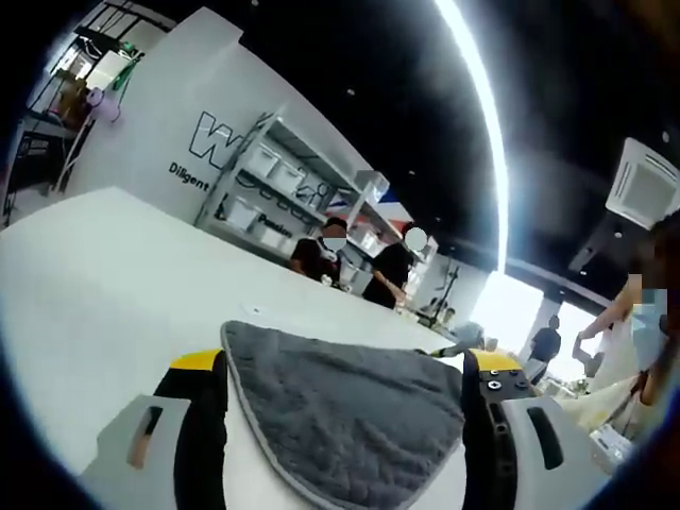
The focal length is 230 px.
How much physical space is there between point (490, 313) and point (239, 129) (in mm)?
6461

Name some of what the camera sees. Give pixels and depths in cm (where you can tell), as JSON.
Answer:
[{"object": "long bright ceiling light", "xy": [490, 128], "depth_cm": 149.1}, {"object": "grey towel", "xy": [356, 409], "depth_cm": 23.3}, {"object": "metal shelf rack", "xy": [278, 197]}, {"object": "white wall", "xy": [149, 128]}, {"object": "broad white table", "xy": [96, 277]}]

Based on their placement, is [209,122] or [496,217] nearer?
[209,122]

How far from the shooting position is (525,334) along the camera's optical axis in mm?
4030

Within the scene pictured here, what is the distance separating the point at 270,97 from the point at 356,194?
1.746 metres

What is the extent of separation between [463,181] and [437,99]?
145.4 centimetres

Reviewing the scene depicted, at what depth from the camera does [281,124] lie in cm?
185.5

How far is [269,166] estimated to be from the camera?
1.924m

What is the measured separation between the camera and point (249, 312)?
1.222ft

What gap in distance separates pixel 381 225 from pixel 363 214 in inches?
15.14

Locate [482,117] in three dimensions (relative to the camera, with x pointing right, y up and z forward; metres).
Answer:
(1.443, 1.428, 1.675)

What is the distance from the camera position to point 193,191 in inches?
78.10

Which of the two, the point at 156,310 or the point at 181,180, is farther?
the point at 181,180

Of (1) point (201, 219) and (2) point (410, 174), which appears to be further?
(2) point (410, 174)

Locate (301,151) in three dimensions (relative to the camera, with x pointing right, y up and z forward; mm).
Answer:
(-490, 1197, 2374)

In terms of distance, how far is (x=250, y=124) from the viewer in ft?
6.963

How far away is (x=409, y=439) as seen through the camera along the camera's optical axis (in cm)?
19.7

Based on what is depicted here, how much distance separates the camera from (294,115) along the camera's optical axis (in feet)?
7.972
